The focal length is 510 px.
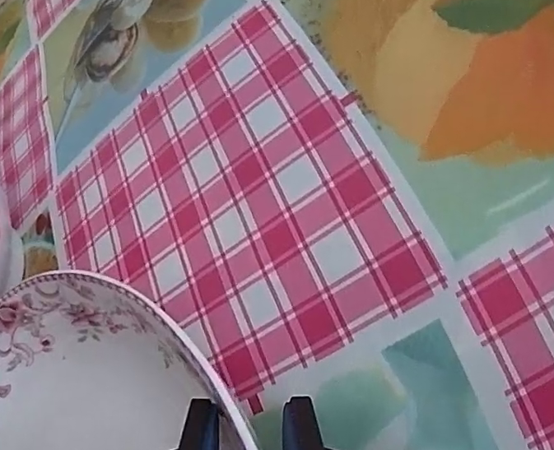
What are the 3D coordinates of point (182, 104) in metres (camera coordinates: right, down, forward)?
(-0.035, -0.045, 0.182)

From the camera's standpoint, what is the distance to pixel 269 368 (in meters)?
0.133

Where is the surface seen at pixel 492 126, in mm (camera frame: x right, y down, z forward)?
(55, -26, 120)

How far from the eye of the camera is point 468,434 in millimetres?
101

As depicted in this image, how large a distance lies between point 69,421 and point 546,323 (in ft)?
0.496

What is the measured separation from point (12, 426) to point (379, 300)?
150 mm

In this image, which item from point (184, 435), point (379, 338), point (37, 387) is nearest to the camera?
point (184, 435)

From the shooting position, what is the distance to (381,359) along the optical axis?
11.8cm

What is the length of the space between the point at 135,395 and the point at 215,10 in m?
0.148

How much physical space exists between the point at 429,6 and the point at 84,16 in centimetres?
19.6

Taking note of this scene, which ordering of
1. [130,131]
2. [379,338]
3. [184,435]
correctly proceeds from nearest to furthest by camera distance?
[184,435], [379,338], [130,131]

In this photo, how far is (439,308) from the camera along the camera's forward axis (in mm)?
114

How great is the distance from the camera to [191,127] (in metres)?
0.176

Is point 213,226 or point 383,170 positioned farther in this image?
point 213,226

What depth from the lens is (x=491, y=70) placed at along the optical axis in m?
0.124

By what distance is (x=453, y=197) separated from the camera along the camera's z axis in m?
0.121

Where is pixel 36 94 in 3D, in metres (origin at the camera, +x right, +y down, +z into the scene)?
(-0.132, -0.076, 0.254)

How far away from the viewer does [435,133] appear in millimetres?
128

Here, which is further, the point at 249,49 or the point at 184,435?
the point at 249,49

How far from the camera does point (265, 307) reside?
13.9 centimetres

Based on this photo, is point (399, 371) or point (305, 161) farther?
point (305, 161)

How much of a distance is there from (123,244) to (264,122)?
6.7 cm

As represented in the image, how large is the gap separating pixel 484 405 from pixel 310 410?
1.56 inches
